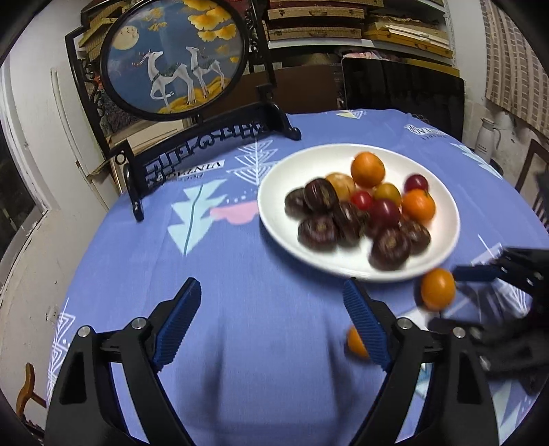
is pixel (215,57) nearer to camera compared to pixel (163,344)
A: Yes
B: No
B
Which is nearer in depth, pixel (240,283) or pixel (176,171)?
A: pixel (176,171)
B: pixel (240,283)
B
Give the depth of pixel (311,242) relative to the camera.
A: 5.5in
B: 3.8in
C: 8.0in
C
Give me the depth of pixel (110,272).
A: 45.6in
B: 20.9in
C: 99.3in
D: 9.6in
D
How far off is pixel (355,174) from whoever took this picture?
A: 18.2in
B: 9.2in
B
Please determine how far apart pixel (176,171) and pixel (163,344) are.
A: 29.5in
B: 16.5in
B
